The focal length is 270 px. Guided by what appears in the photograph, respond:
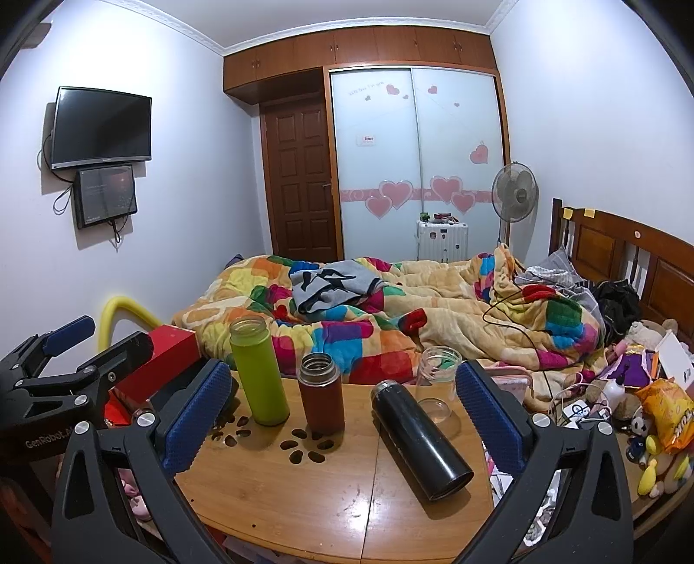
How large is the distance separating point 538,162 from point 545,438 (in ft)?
6.79

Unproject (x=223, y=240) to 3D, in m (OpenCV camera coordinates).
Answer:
(-1.055, -0.427, 2.219)

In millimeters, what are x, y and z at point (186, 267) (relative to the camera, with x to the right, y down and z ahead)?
(-1123, -148, 1723)

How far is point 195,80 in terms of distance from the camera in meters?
1.46

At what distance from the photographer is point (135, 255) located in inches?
48.19

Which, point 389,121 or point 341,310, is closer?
point 341,310

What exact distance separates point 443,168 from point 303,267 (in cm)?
153.1

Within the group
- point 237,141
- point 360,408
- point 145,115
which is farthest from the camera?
point 237,141

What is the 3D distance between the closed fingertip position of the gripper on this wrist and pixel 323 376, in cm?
22.2

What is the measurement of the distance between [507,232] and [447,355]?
2.07 m

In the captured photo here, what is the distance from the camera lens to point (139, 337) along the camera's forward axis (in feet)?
0.39

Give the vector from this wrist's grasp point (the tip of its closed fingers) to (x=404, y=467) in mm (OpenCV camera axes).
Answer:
(86, 209, 172)

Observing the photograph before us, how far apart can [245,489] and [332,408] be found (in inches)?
6.88

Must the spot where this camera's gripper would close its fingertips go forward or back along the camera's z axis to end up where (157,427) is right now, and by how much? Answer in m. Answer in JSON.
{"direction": "back", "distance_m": 0.066}

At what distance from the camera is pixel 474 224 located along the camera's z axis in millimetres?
2065

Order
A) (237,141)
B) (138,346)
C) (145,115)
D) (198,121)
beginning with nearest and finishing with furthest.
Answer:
(138,346), (145,115), (198,121), (237,141)

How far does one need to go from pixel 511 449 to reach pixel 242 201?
283.8 centimetres

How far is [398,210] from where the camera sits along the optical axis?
2170 mm

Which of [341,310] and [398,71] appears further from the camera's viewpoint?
[398,71]

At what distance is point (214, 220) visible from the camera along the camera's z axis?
6.799 feet

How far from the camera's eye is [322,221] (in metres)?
2.91

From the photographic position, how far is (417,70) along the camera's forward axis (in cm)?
164.5

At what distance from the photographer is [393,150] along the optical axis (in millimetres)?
1987

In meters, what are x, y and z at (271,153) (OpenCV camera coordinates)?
(-0.789, -1.524, 2.703)

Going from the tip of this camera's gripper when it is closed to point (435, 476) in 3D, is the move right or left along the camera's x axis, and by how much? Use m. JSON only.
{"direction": "right", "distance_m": 0.107}

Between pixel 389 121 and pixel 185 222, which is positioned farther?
pixel 389 121

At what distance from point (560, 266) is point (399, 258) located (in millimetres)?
1394
